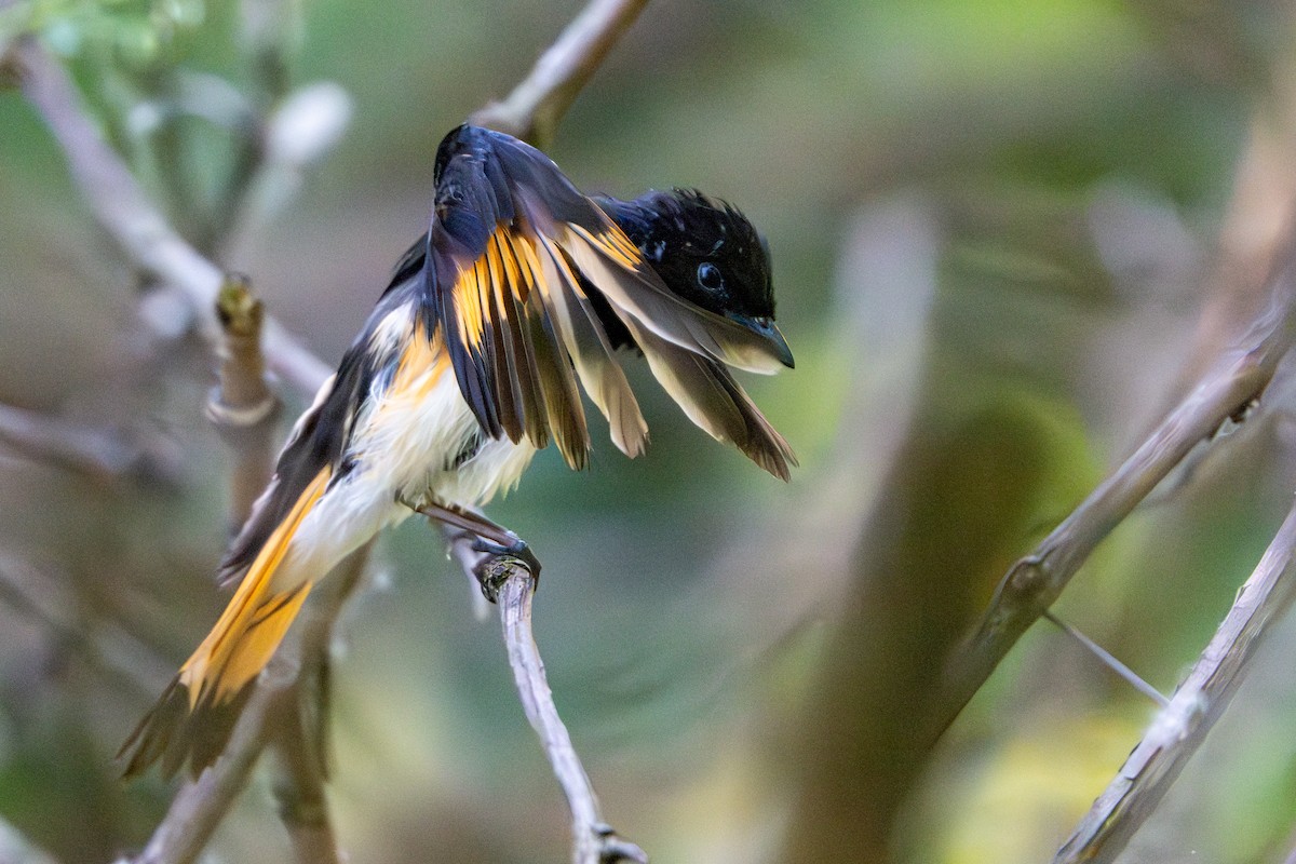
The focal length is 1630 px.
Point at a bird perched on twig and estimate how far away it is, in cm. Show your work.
Location: (482, 390)
Endpoints: (124, 747), (711, 199)
Span in the image = √((711 - 124)² + (747 - 199)²) = 803 px
Physical span ≈ 11.8 cm
Distance from the camera = focal length × physical span / span in the image = 1630 × 11.8 / 803 = 24.0 cm
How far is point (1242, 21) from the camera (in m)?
0.274
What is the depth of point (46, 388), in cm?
29.9
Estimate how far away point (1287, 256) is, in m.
0.265
